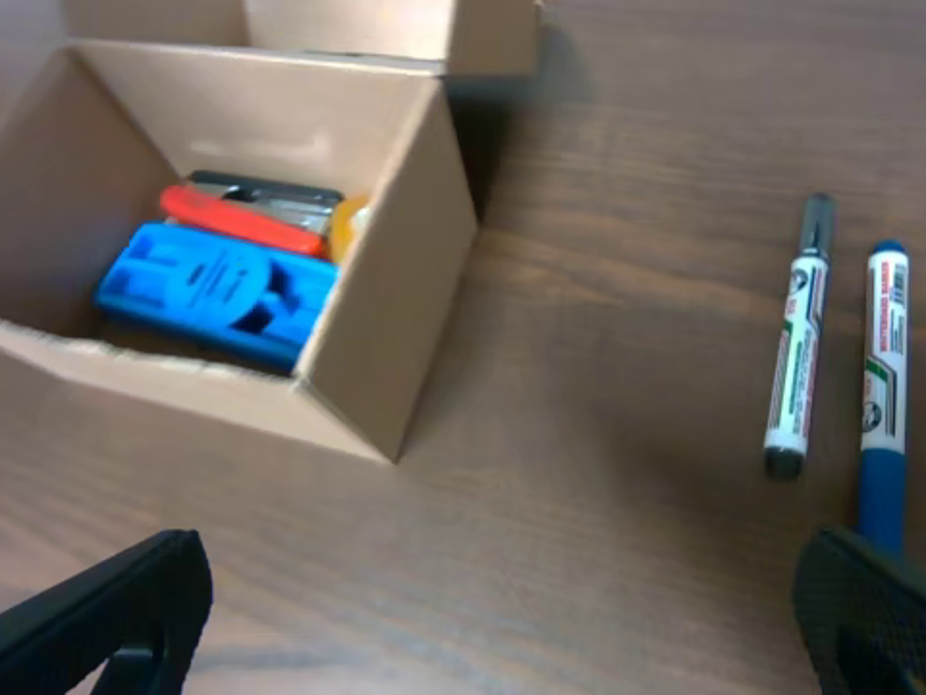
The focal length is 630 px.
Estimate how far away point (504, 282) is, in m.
0.316
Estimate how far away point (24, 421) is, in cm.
32.0
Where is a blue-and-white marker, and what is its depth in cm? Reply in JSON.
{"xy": [888, 336], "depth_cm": 26.1}
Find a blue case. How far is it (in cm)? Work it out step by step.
Location: (232, 292)
Opposite edges: (200, 338), (231, 238)
Size in the image = sqrt((231 - 200)**2 + (338 - 238)**2) = 105 px
Physical size ~ 5.4 cm
Depth = focal length * physical size / size in the image = 630 * 5.4 / 105 = 32.4 cm
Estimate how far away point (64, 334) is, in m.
0.318
